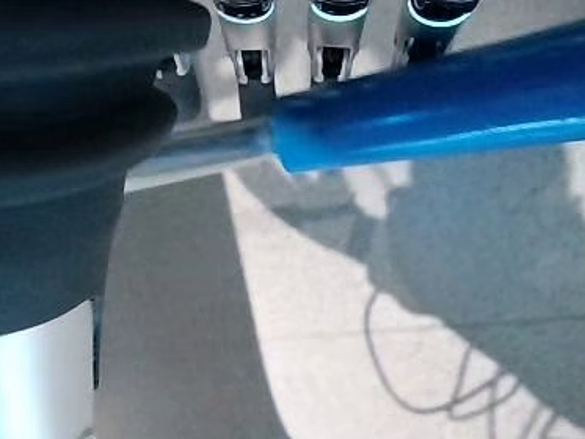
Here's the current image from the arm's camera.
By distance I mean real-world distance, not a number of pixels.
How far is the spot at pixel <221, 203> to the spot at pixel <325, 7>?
I'd say 31.0 centimetres.
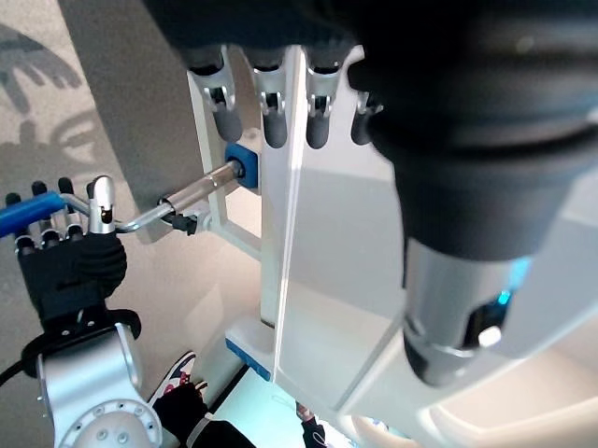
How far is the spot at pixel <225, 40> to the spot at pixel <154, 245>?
I'd say 73.4 centimetres.
